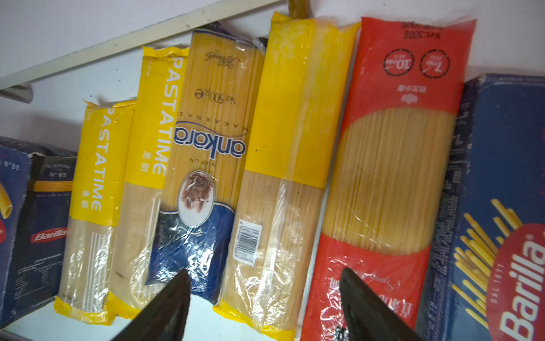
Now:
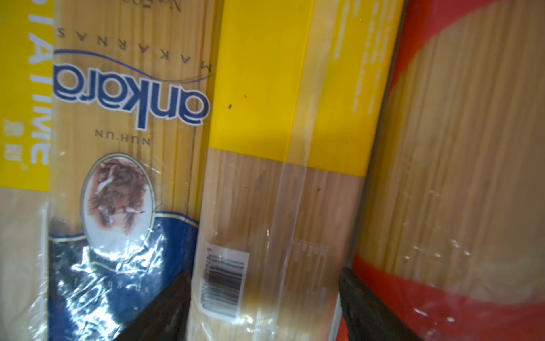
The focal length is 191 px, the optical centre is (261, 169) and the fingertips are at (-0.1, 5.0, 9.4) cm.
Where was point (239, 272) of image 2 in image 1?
[256, 236]
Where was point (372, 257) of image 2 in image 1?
[327, 230]
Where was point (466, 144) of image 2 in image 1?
[366, 174]
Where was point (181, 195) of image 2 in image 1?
[228, 193]
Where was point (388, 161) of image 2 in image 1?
[335, 181]
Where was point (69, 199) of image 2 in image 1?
[173, 192]
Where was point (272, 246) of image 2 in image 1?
[274, 222]
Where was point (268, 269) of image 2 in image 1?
[272, 235]
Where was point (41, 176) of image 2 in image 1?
[156, 180]
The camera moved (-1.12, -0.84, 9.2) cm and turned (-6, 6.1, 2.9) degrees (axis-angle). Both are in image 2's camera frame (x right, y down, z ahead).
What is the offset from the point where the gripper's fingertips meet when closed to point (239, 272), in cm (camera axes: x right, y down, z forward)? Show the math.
Same point in image 1: (256, 236)
Lens distortion: small
Corrected for the turn = (256, 236) rotated by (6, -6.1, -2.9) degrees = (239, 215)
Shift in y = 215 - 272 = -57 px
Pixels from centre = 215 - 169 = 46 px
Depth = (focal length · move down - pixels from centre · move ahead) / shift = (191 · (-0.84) - 46 · 9.2) / (-57) = (-160.44 - 423.2) / (-57) = -583.64 / (-57) = 10.2 cm
Right of the camera ≈ -1.1 cm
Down from the camera ≈ 5.2 cm
Offset = (right, down, depth) - fingertips = (-1.1, 5.2, 10.2) - (-0.1, 5.0, 9.4) = (-1.0, 0.2, 0.8) cm
If I closed now, would that point be between the fingertips? maybe
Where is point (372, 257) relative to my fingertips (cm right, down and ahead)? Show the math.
Same point in image 1: (327, 230)
Lens distortion: small
Corrected for the turn = (327, 230) rotated by (6, -6.1, -2.9) degrees = (306, 204)
Shift in x = 306 - 372 = -66 px
Pixels from centre = 306 - 261 = 45 px
Depth = (focal length · move right - pixels from centre · move ahead) / shift = (191 · (-1.12) - 45 · 9.2) / (-66) = (-213.92 - 414) / (-66) = -627.92 / (-66) = 9.5 cm
Right of the camera ≈ 5.6 cm
Down from the camera ≈ 4.1 cm
Offset = (right, down, depth) - fingertips = (5.6, 4.1, 9.5) - (-0.1, 5.0, 9.4) = (5.7, -0.9, 0.1) cm
If I closed now, would that point be between the fingertips? no
